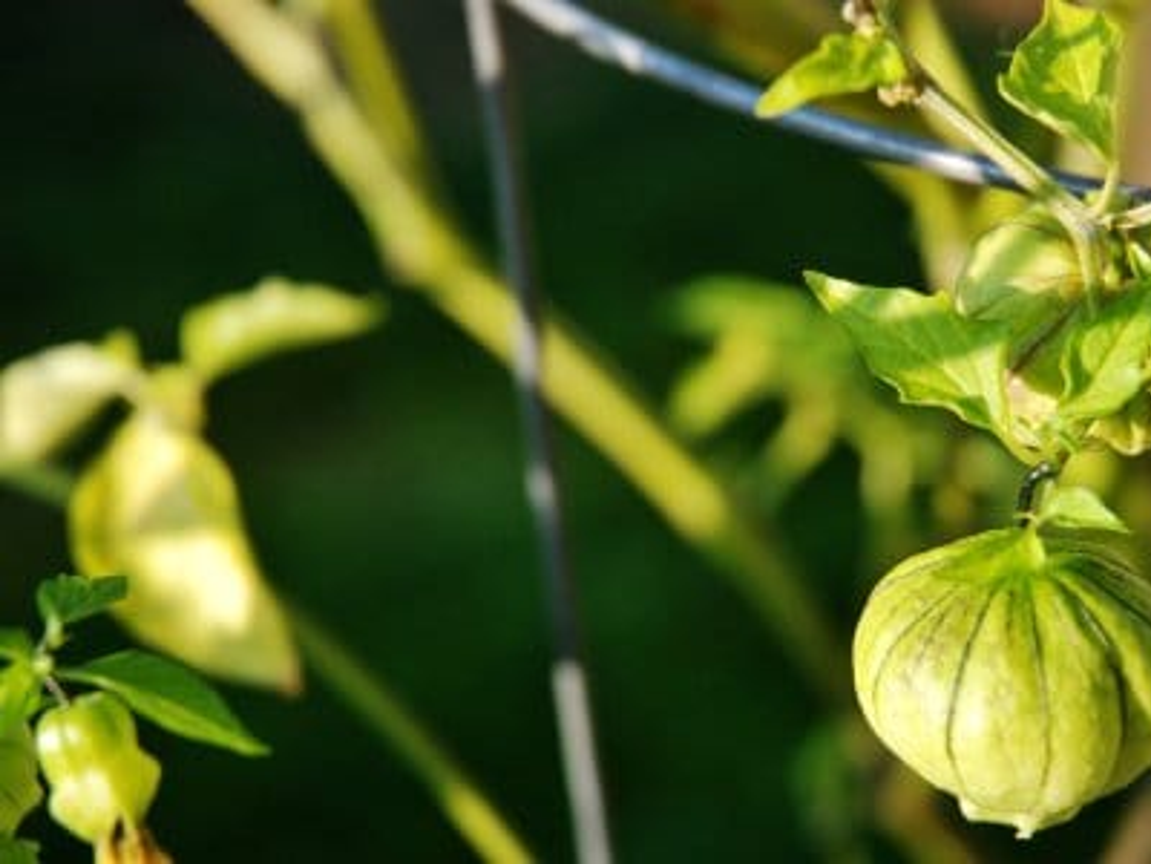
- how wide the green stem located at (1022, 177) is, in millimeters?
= 3
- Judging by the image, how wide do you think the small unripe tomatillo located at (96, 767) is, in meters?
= 0.014
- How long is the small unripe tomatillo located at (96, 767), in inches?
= 0.8
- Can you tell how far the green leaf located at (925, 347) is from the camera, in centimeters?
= 46.2
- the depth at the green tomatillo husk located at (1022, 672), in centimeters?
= 46.0
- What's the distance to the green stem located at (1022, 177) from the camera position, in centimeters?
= 46.0
